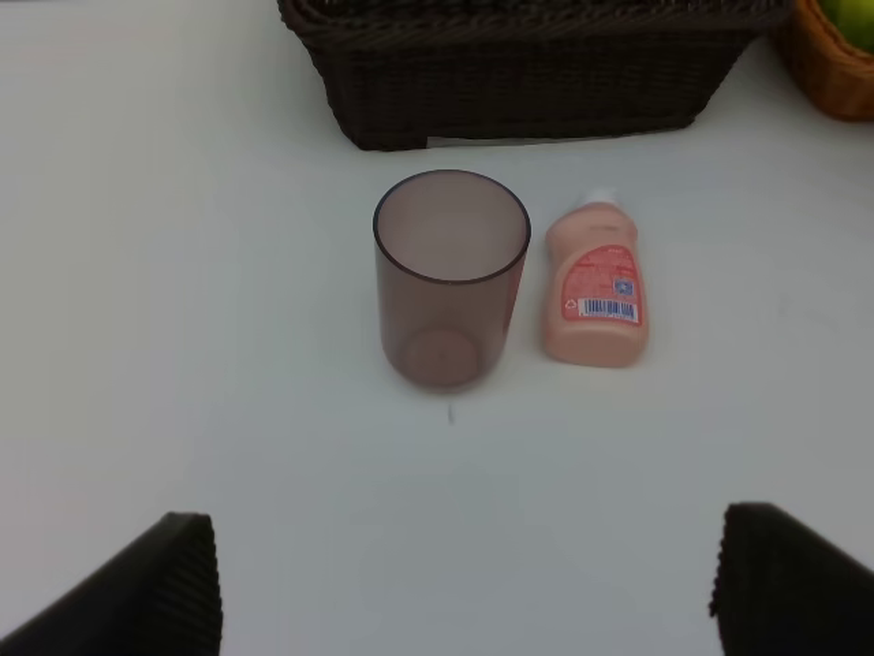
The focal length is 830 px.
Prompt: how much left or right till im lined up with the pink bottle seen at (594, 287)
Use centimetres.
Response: Right 7.7 cm

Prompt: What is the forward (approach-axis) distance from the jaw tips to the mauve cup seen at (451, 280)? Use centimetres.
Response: 22.0 cm

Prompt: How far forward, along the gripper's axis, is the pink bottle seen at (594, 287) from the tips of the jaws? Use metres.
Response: 0.301 m

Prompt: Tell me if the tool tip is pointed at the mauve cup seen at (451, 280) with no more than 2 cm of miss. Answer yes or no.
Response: No

